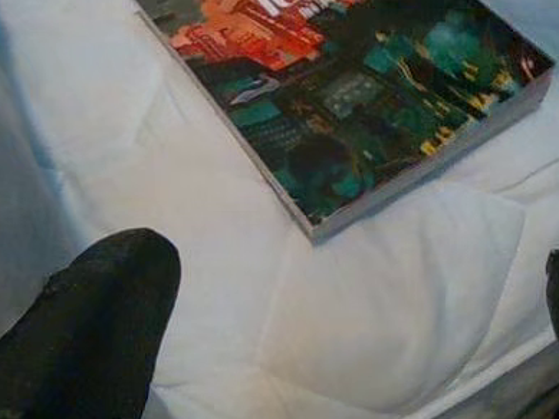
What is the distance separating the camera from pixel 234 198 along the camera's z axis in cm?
29.0

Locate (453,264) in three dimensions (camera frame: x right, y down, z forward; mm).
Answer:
(83, 27, 276)

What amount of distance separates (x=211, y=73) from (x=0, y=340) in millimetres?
263

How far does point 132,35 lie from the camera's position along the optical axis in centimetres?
36.2

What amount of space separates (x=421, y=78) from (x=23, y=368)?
260 millimetres

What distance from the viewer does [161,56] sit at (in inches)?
13.73

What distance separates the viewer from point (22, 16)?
1.272 feet

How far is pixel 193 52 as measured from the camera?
330mm

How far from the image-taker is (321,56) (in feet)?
1.008

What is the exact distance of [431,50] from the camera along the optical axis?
11.64 inches

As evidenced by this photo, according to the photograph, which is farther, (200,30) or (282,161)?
(200,30)

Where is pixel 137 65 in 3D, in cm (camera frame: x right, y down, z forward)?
(-8.3, -8.4, 34.8)

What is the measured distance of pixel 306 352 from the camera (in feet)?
0.859

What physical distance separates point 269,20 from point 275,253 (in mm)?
134

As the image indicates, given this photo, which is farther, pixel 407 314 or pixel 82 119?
pixel 82 119

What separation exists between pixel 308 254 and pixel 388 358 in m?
0.061

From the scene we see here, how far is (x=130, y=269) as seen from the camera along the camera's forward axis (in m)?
0.085

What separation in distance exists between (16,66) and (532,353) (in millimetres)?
336

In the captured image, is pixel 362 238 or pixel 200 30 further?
pixel 200 30

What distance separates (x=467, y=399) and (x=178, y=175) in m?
0.186

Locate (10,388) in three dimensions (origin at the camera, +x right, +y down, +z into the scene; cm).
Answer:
(-2.8, 1.9, 6.2)
